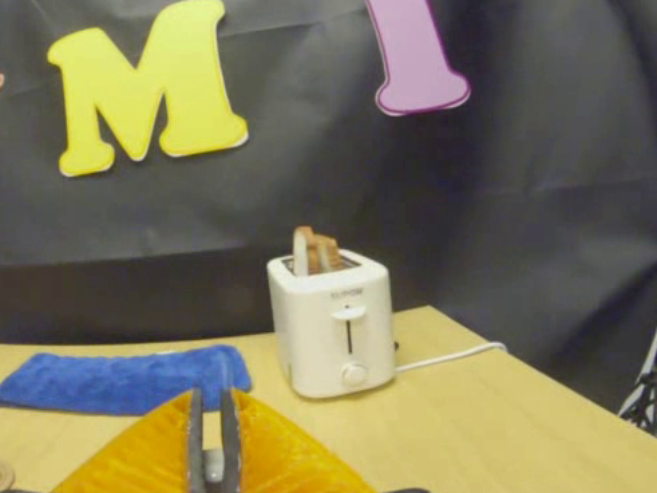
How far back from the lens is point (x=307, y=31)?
0.623 m.

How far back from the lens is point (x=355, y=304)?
0.446 m.

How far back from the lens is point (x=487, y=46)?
0.594 m.

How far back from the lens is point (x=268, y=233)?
0.681 m.

